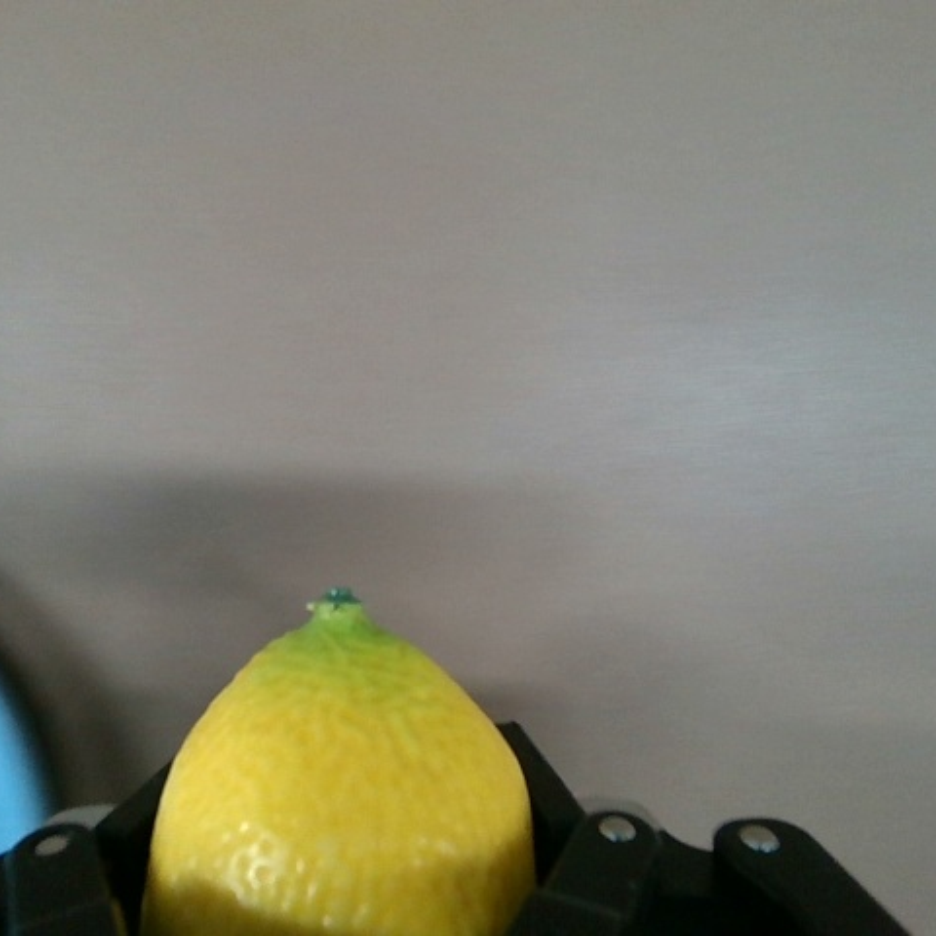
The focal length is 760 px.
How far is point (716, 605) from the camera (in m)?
0.206
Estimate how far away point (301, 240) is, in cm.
21.6
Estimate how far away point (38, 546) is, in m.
0.226
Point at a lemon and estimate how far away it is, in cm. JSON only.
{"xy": [346, 794], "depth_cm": 9.7}
